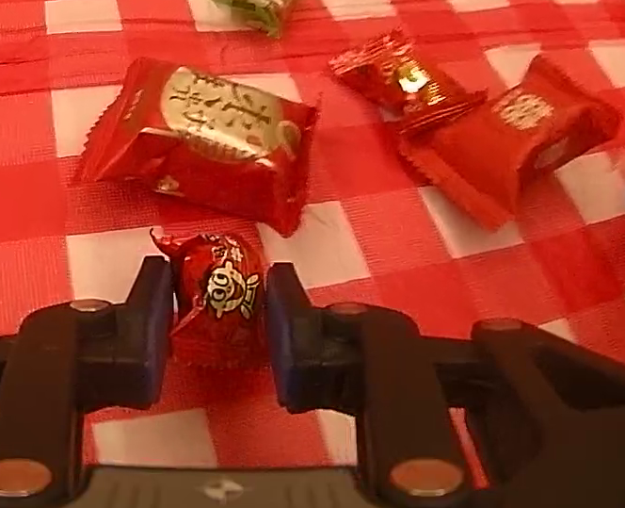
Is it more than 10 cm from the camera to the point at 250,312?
Yes
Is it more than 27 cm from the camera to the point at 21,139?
No
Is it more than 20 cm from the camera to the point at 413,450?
No
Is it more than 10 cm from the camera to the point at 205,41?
Yes
